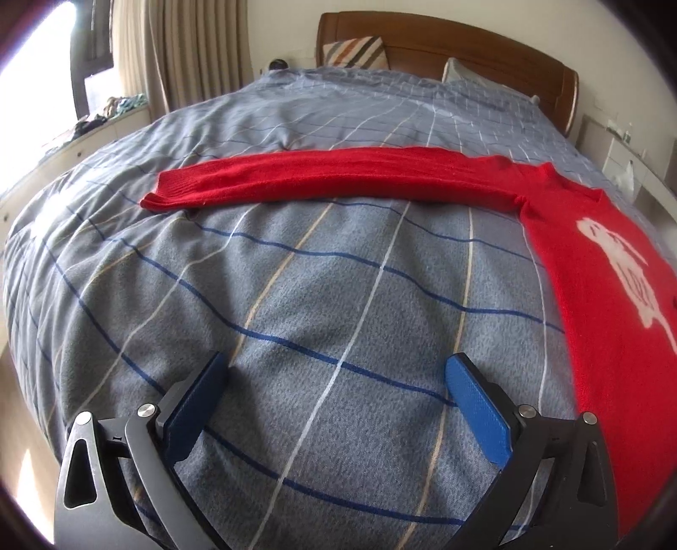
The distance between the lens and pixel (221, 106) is 47.9 centimetres.
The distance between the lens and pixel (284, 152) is 22.2 centimetres.
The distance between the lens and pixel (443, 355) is 9.6 centimetres.
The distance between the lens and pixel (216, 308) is 10.8 centimetres.
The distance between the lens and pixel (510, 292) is 11.7 centimetres.
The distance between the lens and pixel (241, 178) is 19.0 centimetres.
